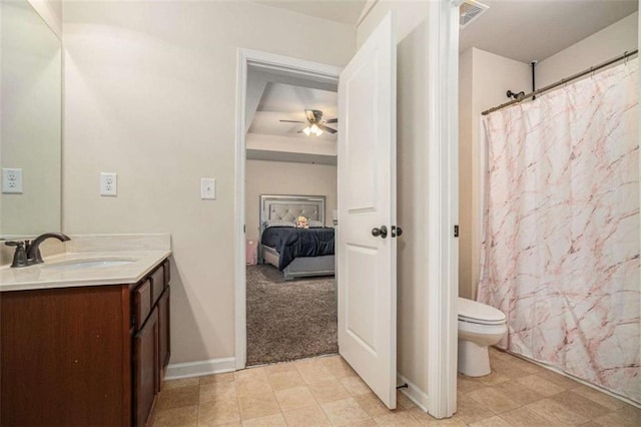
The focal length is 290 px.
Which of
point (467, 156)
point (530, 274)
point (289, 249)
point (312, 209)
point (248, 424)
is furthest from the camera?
point (312, 209)

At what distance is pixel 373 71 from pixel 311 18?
826mm

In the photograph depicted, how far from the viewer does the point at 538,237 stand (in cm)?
207

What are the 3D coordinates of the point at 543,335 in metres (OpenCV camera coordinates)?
(1.51, 0.83, 2.00)

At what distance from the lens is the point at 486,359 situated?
1.84 metres

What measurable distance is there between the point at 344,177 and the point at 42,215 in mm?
1657

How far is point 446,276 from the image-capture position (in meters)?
1.41

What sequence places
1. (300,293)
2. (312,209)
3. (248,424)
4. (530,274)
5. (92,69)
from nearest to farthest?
(248,424)
(92,69)
(530,274)
(300,293)
(312,209)

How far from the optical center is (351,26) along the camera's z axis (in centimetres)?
219

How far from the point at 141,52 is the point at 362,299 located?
1959 millimetres

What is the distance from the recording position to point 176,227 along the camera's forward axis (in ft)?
5.90

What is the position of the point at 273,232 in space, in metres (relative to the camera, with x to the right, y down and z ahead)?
(-0.84, 0.33, 5.31)

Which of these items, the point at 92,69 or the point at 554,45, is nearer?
the point at 92,69

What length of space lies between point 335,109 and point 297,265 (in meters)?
2.41

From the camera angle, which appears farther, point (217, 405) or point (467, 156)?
point (467, 156)

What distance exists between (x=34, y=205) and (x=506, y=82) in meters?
3.44

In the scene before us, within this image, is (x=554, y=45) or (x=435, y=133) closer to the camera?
(x=435, y=133)

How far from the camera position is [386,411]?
147 cm

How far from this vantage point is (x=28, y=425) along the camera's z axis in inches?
34.6

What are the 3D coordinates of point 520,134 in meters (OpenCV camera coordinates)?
(1.49, -0.59, 2.20)

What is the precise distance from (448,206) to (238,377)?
1560 millimetres

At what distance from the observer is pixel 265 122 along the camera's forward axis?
4910 mm

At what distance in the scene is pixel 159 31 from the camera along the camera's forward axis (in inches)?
70.2
